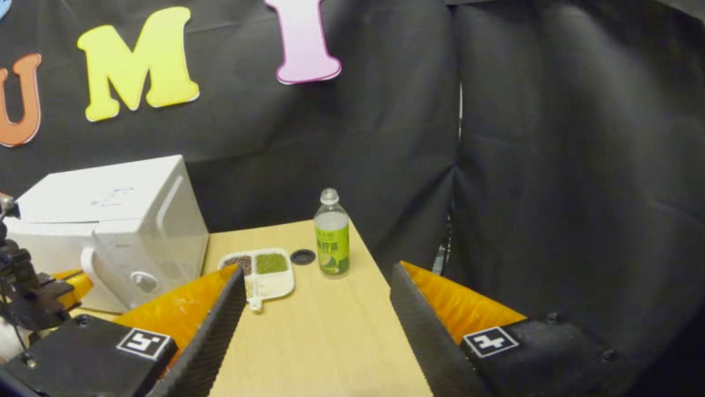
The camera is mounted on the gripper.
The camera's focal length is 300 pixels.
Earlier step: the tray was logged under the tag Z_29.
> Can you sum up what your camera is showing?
It shows an open gripper in front of a wooden table with a white appliance, a divided white tray and a bottle on it, against a black backdrop.
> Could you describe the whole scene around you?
A light wooden table stands in front of black fabric with large colourful letters on it. On the table are a white box-shaped appliance, a white divided tray with small grain-like pieces in it, a dark round object and a clear bottle with a green label. The two jaws of an open gripper with orange inner parts reach in from the bottom of the view.
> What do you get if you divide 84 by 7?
Dividing 84 by 7 gives 12.
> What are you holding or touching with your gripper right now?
My gripper is open and isn't holding or touching anything.
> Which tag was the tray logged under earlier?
Z_29
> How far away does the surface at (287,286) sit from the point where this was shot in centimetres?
55.1 cm
